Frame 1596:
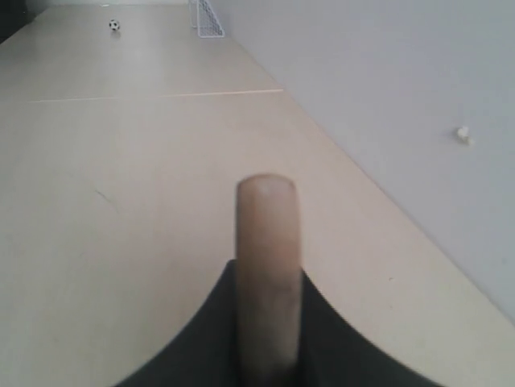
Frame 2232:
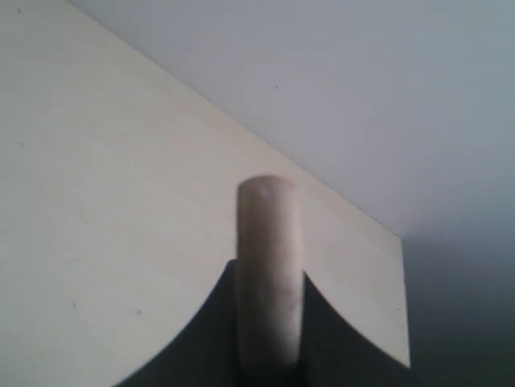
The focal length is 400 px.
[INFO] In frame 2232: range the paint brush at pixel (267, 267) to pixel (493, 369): 108.3cm
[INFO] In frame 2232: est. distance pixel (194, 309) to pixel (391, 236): 40.4cm
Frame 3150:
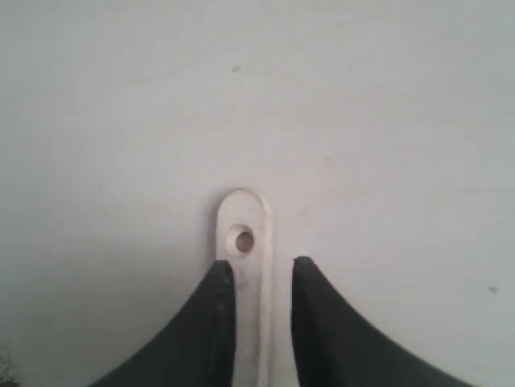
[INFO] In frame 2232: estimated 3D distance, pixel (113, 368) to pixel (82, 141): 20.7cm
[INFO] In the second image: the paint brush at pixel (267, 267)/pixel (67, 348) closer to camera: the paint brush at pixel (267, 267)
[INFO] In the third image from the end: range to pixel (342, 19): 55.9cm
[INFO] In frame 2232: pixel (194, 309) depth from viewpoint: 36.8cm
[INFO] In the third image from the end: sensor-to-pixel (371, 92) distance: 50.4cm
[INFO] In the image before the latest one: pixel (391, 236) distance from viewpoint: 65.7cm
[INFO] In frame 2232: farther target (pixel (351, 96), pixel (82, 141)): pixel (351, 96)
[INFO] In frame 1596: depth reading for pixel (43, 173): 53.9cm
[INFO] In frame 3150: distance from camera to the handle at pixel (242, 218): 16.8cm
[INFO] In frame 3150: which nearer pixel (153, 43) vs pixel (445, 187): pixel (445, 187)
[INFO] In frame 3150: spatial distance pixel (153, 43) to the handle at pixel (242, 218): 11.9cm
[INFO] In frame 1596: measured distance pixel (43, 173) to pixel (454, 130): 50.1cm
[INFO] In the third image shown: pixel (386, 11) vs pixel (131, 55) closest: pixel (386, 11)
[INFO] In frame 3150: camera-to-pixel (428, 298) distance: 14.6cm
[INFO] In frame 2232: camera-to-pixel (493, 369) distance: 91.1cm
